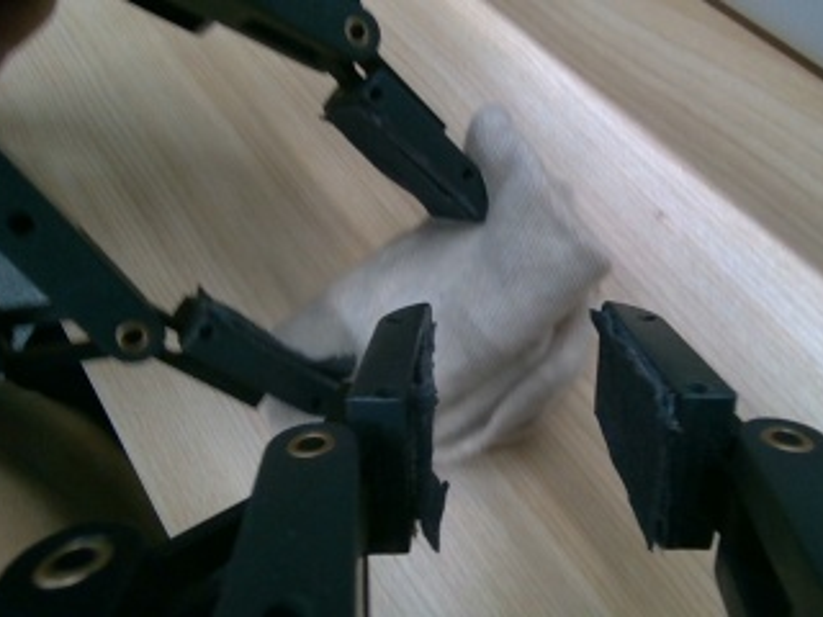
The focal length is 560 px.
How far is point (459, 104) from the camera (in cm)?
17.7
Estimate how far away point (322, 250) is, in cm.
17.0
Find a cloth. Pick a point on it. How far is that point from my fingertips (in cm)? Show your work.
Where the fingertips would meet: at (513, 340), depth ≈ 11.2 cm
Cloth: at (505, 273), depth ≈ 10.4 cm
Forward = object depth - fingertip depth = 10.4 - 11.2 = -0.8 cm
Right of the fingertips ≈ -0.2 cm
Down from the fingertips ≈ -1.3 cm
Distance = sqrt(forward^2 + right^2 + down^2) = sqrt((-0.8)^2 + (-0.2)^2 + (-1.3)^2) = 1.5 cm
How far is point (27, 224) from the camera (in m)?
0.088
